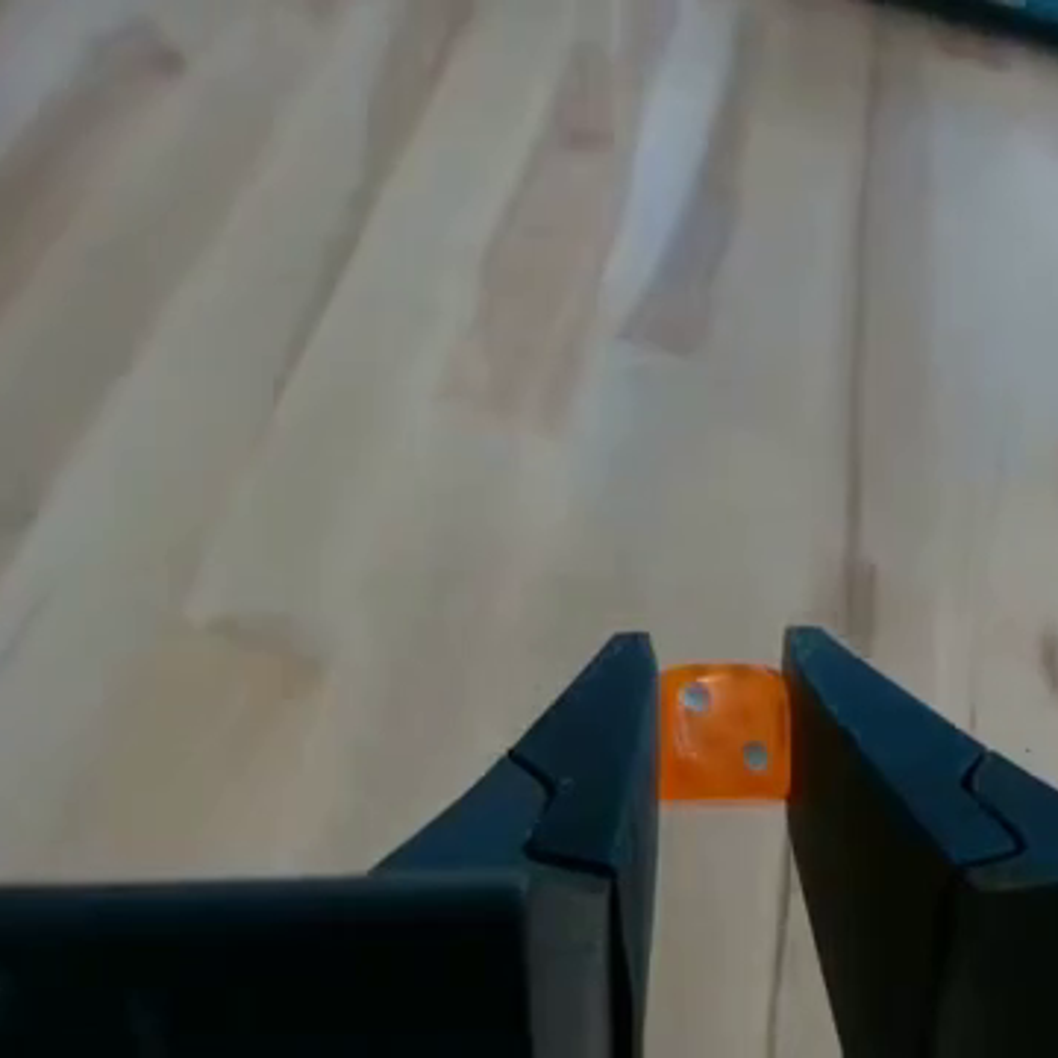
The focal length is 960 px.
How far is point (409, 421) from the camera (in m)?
0.305
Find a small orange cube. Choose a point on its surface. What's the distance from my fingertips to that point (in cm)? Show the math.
Where the fingertips would meet: pixel (738, 688), depth: about 10.9 cm
Small orange cube: pixel (721, 733), depth: about 9.7 cm
Ahead = object depth - fingertip depth = 9.7 - 10.9 = -1.2 cm
Right of the fingertips: about -0.3 cm
Down from the fingertips: about 0.2 cm
Distance = sqrt(ahead^2 + right^2 + down^2) = sqrt((-1.2)^2 + (-0.3)^2 + 0.2^2) = 1.3 cm
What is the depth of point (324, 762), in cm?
24.6
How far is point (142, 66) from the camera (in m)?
0.365
